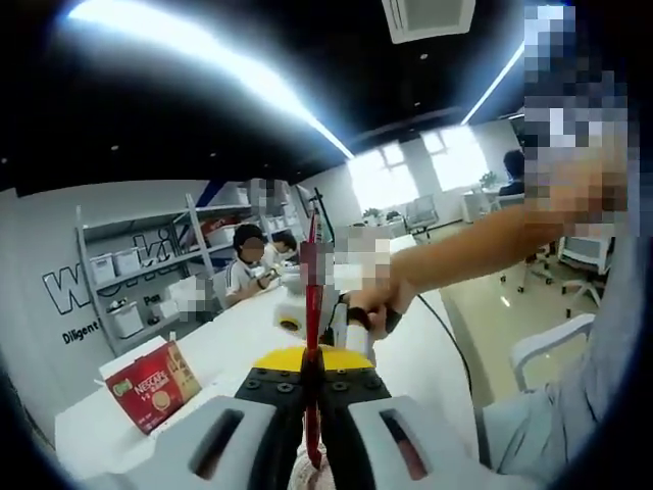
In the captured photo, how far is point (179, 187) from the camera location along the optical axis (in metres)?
2.853

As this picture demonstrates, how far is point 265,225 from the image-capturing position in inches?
150.69

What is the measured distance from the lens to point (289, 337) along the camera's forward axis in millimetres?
674

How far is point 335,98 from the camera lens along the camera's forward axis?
103.45 inches

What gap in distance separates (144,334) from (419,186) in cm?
585.2

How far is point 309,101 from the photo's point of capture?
2530 millimetres

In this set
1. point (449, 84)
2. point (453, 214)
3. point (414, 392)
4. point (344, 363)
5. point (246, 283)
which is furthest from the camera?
point (453, 214)

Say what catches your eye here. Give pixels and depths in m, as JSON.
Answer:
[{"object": "upright red coffee pouch", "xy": [312, 296], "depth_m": 0.113}]

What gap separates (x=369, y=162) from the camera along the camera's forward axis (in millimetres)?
5068

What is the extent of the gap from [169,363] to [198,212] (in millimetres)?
2692

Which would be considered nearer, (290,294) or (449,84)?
(290,294)

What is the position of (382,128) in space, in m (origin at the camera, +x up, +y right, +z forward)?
(2.653, 1.381, 4.104)

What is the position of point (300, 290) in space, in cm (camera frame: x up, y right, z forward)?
(-4.5, -2.0, 22.2)

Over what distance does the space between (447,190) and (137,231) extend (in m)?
6.202

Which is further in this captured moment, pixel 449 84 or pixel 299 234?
pixel 299 234

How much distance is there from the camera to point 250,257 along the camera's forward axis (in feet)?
5.494

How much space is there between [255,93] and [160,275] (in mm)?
2574

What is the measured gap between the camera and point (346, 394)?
0.066 m
